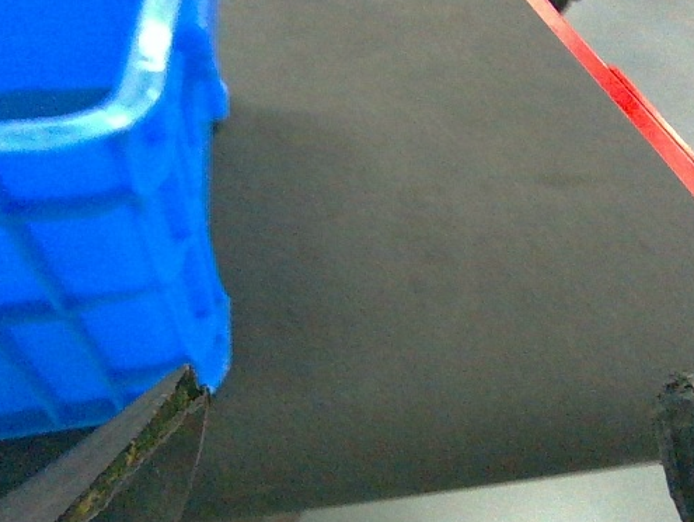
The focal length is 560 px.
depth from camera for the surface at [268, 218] 39.1 centimetres
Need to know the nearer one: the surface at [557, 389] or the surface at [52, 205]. the surface at [52, 205]
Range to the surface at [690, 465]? 8.8 centimetres
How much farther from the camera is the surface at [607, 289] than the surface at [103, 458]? 27.1 centimetres
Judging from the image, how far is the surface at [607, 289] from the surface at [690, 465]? 28.4 centimetres
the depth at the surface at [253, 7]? 66.6 centimetres
